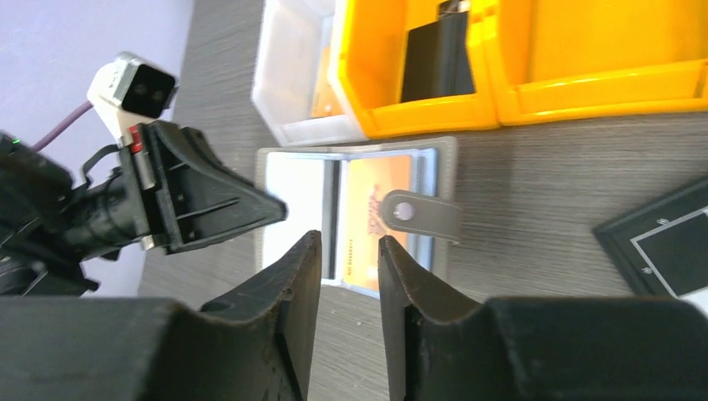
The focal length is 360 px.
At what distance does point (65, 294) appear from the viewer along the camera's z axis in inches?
11.32

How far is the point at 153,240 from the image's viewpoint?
0.252 m

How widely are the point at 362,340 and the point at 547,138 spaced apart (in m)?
0.236

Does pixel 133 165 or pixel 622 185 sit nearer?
pixel 622 185

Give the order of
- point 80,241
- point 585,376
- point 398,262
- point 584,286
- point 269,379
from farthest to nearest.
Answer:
point 80,241
point 584,286
point 398,262
point 269,379
point 585,376

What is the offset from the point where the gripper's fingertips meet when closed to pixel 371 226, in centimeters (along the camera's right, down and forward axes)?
(1.4, 0.0, 8.9)

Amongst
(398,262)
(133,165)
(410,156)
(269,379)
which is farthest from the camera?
(133,165)

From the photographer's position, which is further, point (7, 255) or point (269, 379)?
point (7, 255)

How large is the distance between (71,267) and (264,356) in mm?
329

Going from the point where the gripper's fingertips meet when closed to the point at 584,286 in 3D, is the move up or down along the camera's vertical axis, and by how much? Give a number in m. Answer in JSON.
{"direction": "down", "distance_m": 0.040}

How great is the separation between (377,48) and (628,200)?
0.229 metres

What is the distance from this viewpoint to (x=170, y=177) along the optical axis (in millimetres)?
267

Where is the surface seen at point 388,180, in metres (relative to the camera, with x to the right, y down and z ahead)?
(0.021, -0.014, 0.231)

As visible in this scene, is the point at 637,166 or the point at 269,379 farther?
the point at 637,166

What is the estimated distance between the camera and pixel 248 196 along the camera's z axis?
266 mm

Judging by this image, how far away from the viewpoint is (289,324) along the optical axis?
0.240ft

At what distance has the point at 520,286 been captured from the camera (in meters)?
0.264

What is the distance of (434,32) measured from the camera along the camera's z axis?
33.2 cm

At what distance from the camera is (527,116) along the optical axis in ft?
0.798

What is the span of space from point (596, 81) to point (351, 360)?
0.981ft

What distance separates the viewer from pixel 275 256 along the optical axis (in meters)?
0.267

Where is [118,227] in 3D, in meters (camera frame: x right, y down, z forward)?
(-0.186, 0.020, 0.279)

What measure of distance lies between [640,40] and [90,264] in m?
0.821

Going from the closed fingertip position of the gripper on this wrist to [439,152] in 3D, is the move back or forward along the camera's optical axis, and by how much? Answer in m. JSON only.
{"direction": "forward", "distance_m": 0.065}

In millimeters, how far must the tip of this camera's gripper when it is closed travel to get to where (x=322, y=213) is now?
111

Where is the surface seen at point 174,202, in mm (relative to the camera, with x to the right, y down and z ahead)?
(-134, 1, 265)

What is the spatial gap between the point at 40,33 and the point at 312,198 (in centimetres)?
62.9
